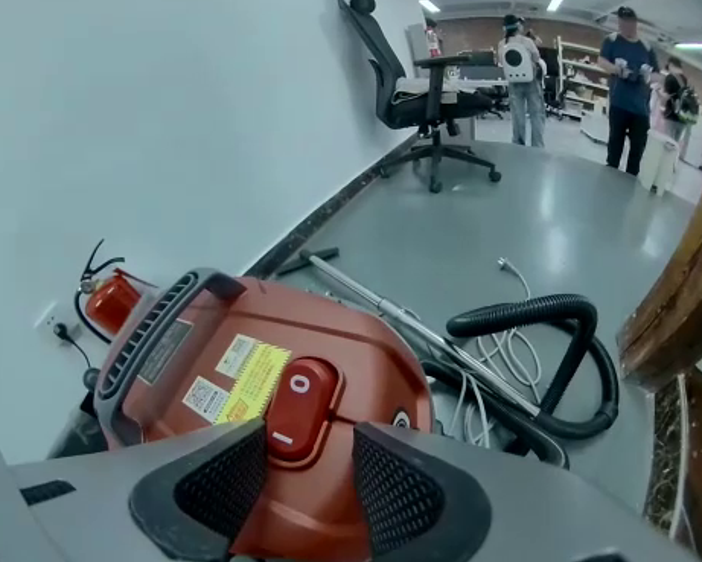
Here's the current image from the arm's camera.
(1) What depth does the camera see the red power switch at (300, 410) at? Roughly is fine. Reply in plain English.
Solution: Looking through the camera, the red power switch at (300, 410) is about 11 cm away.
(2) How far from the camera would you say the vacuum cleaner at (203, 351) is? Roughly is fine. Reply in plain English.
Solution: The camera is separated from the vacuum cleaner at (203, 351) by 13 cm.
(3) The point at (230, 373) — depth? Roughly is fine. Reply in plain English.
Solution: The camera sees the point at (230, 373) at a depth of 12 cm.
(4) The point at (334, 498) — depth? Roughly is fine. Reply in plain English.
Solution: The distance from the camera to the point at (334, 498) is 9 cm.
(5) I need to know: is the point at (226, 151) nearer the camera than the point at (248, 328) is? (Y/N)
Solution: N
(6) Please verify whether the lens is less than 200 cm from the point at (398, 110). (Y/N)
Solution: Y
